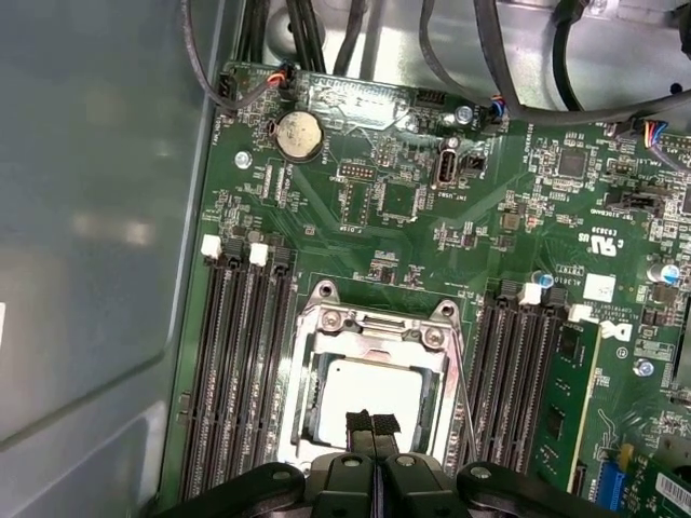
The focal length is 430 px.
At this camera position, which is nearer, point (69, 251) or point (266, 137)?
point (69, 251)

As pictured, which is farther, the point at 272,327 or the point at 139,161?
the point at 272,327

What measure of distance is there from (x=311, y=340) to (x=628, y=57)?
201 mm

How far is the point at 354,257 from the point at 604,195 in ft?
0.380

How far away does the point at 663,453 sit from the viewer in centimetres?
16.9

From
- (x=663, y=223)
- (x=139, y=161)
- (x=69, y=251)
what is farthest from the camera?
(x=663, y=223)

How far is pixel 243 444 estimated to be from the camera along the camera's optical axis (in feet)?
0.646

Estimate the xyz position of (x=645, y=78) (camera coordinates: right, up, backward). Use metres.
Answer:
(0.143, 0.089, -0.201)

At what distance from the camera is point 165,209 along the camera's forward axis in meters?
0.168

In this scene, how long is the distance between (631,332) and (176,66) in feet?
0.729

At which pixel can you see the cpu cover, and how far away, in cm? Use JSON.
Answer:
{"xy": [373, 327], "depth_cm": 18.9}

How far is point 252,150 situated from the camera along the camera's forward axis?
193 millimetres

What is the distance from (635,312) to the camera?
19.2cm

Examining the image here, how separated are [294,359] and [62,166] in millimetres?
122

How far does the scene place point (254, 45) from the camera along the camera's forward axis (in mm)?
206

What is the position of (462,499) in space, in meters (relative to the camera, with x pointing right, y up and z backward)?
(0.028, -0.055, -0.100)

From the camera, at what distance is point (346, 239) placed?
0.194 meters

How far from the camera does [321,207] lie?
19.3 cm
